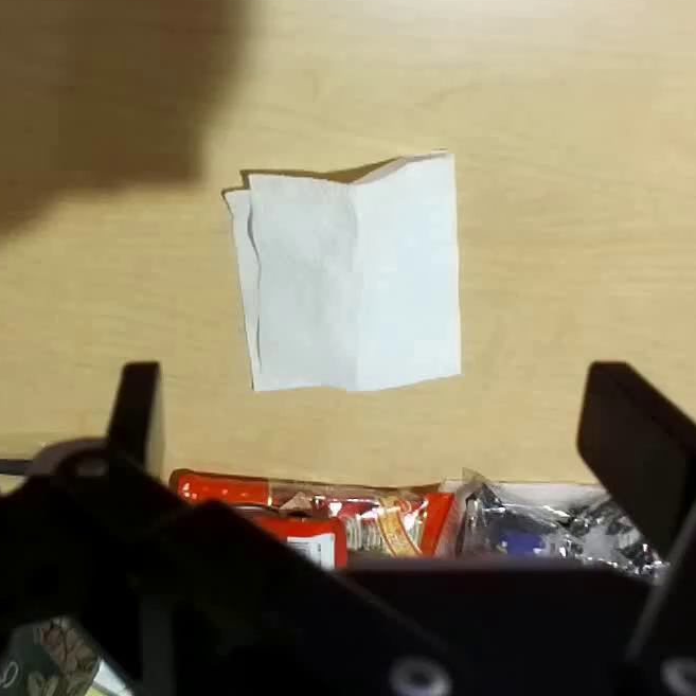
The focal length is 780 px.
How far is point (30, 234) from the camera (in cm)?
46.9
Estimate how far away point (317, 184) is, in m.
0.46
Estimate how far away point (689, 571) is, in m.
0.08
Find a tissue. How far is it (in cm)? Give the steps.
Pixel: (354, 278)
Endpoints: (240, 288), (458, 265)
Apparent span = √((458 − 240)² + (288 − 265)²) = 219 px
Real span ≈ 13.6 cm
Depth = focal length × real span / apparent span = 780 × 13.6 / 219 = 48.4 cm
